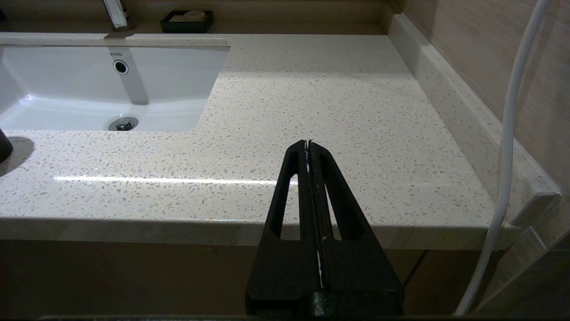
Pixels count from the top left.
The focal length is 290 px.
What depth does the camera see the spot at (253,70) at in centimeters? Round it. Approximately 45 centimetres
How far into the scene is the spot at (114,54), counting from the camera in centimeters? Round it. Approximately 57 centimetres
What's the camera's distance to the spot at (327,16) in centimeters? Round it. Approximately 60 centimetres
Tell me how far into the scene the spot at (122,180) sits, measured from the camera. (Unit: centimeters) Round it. Approximately 28 centimetres
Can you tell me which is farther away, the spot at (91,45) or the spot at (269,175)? The spot at (91,45)
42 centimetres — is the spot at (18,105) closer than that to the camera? No
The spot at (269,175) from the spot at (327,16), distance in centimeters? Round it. Approximately 46 centimetres
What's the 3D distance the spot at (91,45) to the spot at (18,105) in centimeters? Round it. Approximately 21 centimetres
